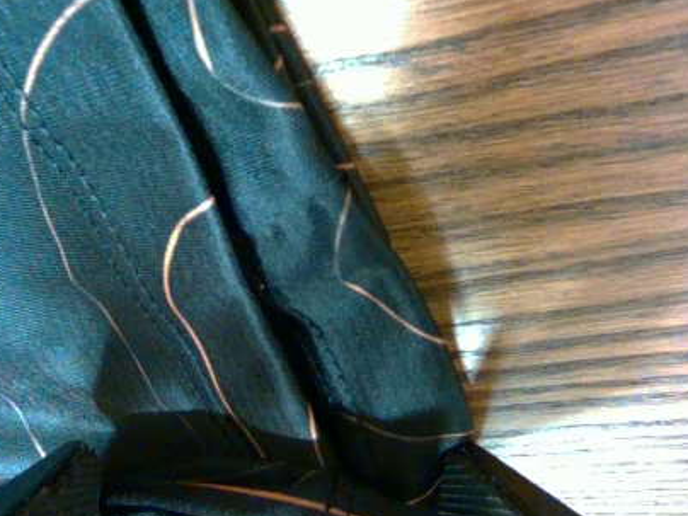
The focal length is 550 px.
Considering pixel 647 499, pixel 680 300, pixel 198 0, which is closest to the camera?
pixel 198 0

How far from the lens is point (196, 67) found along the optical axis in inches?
2.43

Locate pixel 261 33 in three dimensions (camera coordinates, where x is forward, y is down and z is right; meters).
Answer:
(0.062, -0.026, -0.010)

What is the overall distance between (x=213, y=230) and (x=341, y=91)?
0.024 m

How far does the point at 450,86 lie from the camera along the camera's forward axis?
0.066 meters

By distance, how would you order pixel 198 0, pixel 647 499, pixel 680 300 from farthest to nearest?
pixel 647 499
pixel 680 300
pixel 198 0

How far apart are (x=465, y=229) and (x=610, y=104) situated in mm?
21

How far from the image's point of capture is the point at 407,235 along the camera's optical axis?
0.077m

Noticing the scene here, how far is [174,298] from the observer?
2.98 inches

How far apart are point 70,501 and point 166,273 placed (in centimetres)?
4.0

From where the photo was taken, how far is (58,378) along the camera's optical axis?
0.088 meters

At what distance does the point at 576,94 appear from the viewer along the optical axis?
0.065 metres

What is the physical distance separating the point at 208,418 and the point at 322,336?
0.084 feet

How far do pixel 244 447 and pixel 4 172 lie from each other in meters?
0.055

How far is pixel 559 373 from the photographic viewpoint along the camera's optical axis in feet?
0.288

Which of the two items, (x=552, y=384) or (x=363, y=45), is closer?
(x=363, y=45)

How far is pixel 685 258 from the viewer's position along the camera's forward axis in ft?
0.248

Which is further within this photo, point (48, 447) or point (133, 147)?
point (48, 447)

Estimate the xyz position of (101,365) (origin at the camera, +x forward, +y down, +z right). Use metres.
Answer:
(0.086, 0.018, -0.040)

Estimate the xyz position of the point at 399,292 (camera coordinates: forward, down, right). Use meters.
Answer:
(0.076, 0.005, 0.007)

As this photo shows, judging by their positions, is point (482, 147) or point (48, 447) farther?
point (48, 447)

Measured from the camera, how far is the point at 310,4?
0.062m

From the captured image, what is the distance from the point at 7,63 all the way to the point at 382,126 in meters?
0.045
